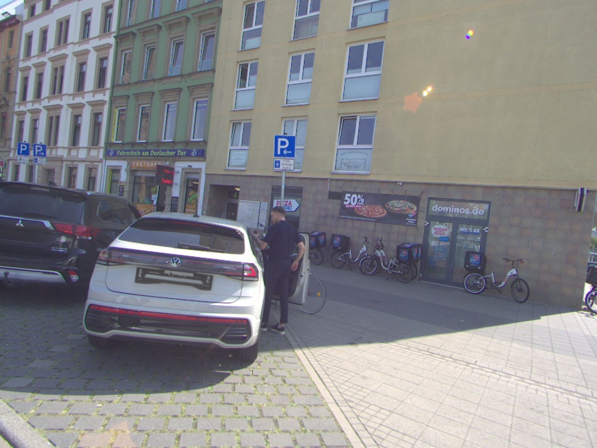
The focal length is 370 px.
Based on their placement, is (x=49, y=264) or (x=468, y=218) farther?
(x=468, y=218)

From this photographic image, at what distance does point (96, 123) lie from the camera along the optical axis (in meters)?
24.5

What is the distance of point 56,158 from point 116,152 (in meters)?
6.76

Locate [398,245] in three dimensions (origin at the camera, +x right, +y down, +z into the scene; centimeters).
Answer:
(355, 73, 1302)

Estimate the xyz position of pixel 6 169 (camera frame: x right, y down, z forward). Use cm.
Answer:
(-2432, -437, 3107)

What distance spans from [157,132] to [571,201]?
755 inches

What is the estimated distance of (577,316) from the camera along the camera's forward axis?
9.20m

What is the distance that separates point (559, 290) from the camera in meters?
10.4

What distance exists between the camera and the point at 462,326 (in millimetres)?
7051

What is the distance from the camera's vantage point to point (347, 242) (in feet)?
45.1

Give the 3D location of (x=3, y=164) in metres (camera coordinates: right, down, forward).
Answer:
(-24.42, -4.75, 30.90)

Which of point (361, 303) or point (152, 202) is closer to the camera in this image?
point (361, 303)

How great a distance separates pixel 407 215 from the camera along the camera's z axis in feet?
42.2

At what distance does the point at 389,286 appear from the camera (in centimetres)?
1072

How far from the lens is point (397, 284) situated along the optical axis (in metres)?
11.2

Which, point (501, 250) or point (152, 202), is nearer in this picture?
point (501, 250)

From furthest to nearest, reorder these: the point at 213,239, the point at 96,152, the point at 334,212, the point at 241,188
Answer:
the point at 96,152
the point at 241,188
the point at 334,212
the point at 213,239

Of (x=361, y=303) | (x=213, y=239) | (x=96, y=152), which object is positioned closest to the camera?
(x=213, y=239)

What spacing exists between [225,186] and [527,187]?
498 inches

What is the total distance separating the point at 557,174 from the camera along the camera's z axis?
416 inches

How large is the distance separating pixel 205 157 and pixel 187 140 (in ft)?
6.03

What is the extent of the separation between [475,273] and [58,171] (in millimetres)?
27324

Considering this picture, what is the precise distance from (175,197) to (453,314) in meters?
15.6
